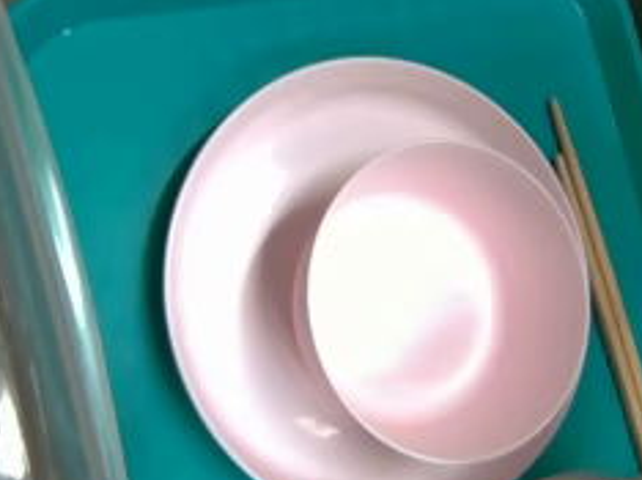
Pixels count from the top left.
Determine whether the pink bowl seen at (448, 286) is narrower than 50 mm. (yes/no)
No.
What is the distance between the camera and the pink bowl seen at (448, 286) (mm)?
378 mm.
